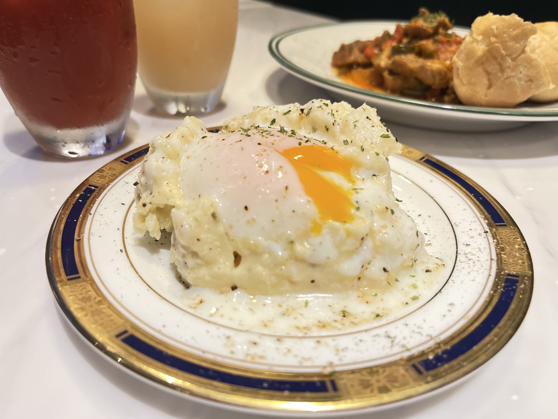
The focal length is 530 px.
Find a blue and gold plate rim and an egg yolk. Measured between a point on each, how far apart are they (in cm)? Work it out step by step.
Blue and gold plate rim: pixel (276, 382), depth ≈ 14.7 cm
Egg yolk: pixel (320, 183), depth ≈ 19.3 cm
Offset in the image plane ≈ 6.0 cm
Depth offset = 19.3 − 14.7 = 4.6 cm
Straight-line distance = √(offset in the image plane² + depth offset²) = √(6.0² + 4.6²) = 7.6 cm
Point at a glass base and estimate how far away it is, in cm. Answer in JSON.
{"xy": [78, 138], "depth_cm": 26.6}
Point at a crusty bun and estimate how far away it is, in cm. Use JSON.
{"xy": [498, 63], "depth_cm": 30.0}
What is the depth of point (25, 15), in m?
0.22
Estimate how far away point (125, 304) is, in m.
0.17
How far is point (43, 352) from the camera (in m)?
0.17
